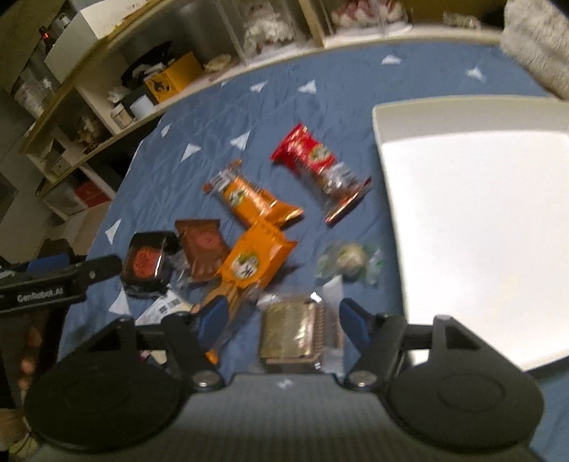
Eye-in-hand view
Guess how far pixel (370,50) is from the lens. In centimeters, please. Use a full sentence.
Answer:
Looking through the camera, pixel (370,50) is about 39.2 centimeters away.
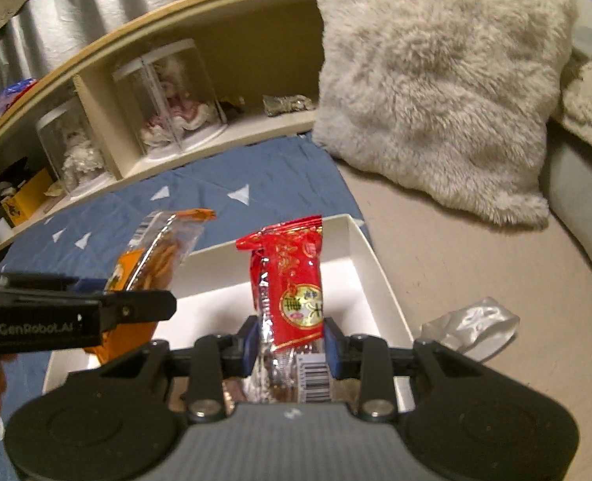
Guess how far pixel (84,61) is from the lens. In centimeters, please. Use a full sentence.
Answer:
Looking through the camera, pixel (84,61) is about 34.5 centimeters away.
